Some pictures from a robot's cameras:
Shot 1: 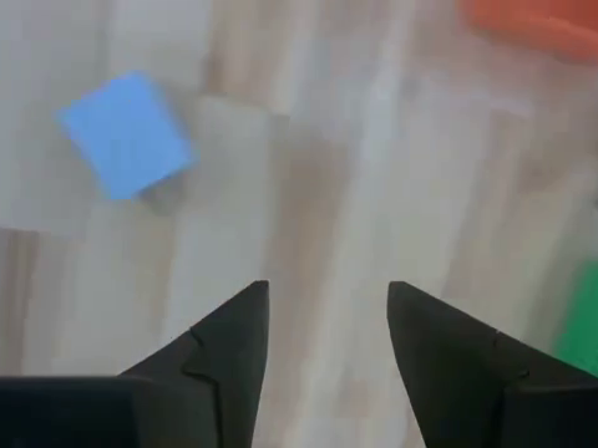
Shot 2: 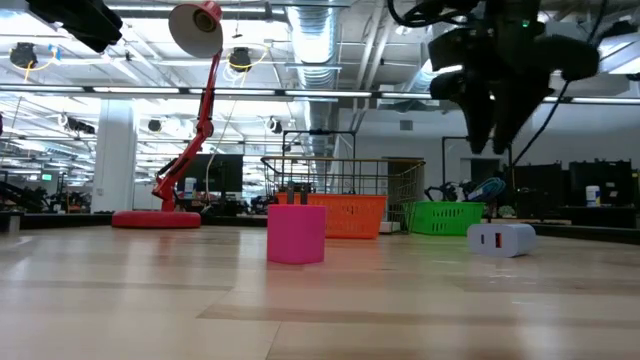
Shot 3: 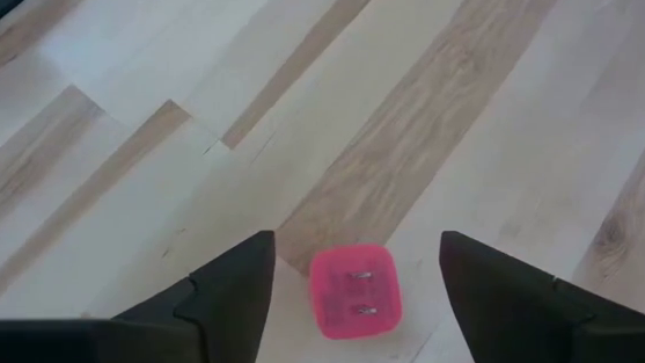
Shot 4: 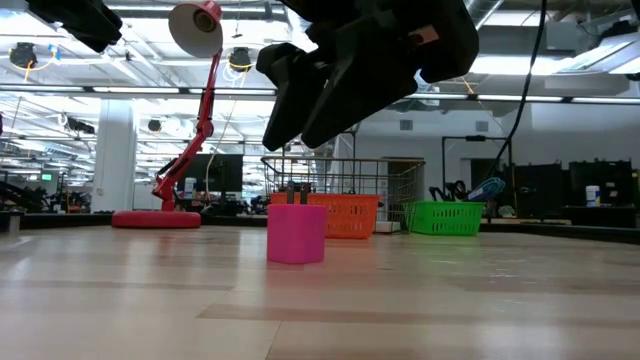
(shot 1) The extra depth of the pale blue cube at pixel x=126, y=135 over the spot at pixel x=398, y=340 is 6.6 cm.
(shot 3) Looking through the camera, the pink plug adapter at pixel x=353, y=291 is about 14.3 cm away.
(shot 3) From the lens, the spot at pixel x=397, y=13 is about 21.9 cm away.
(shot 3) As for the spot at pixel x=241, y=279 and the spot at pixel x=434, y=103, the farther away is the spot at pixel x=434, y=103.
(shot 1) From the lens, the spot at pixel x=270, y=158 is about 20.4 cm away.
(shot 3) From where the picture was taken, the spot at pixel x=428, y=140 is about 20.2 cm away.
